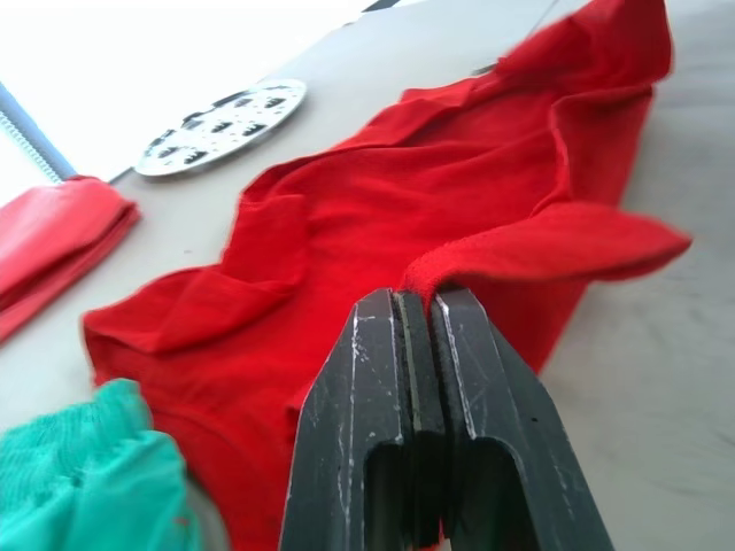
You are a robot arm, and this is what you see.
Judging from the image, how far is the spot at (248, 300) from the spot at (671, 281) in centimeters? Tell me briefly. They're about 18.8 cm apart.
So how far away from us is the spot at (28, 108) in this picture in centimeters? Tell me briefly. 62.8 cm from the camera.
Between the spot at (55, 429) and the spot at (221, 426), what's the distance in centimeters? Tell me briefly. approx 6.3 cm
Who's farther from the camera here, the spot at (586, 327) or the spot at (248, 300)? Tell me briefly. The more distant is the spot at (248, 300).
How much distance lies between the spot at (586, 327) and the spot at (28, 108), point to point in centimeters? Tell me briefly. roughly 76.6 cm
